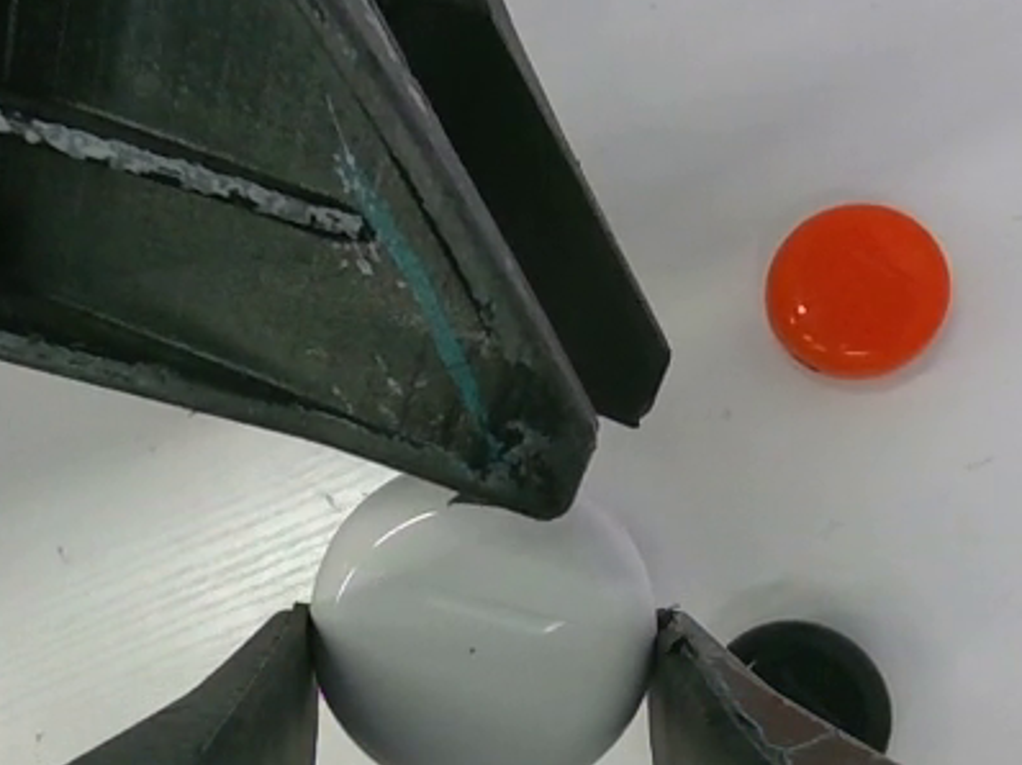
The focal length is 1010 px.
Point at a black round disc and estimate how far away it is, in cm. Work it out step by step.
Location: (812, 666)
Edges: (753, 629), (890, 711)
Apparent size = sqrt((890 - 753)**2 + (711 - 629)**2) = 160 px
Real size ~ 4.0 cm
Distance from the camera = focal length * real size / apparent size = 1010 * 4.0 / 160 = 25.2 cm
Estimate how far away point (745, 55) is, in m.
0.305
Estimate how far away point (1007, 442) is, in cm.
27.7
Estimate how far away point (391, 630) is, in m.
0.133
